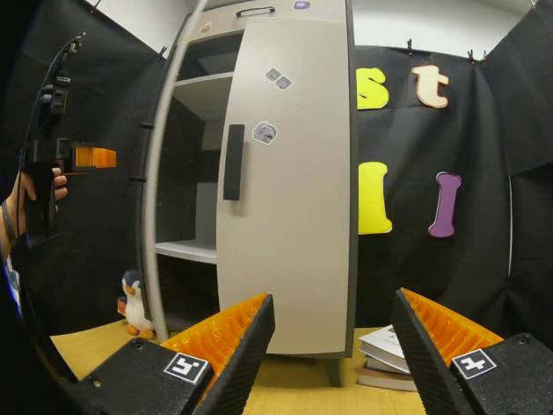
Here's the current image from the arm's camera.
Q: I want to know how far the cabinet at (254, 175) is from the camera.
A. 0.43 meters
B. 0.84 meters
C. 0.22 meters
A: A.
Q: I need to know: is the spot at (240, 216) over 0.2 meters from the camera?
A. Yes
B. No
A: A.
Q: depth of the penguin at (134, 302) relative to the spot at (234, 216), how much more
A. 0.18 meters
B. 0.37 meters
A: A.
Q: Find the distance between the spot at (420, 178) and the camera.
A. 1.80 meters
B. 0.95 meters
A: B.
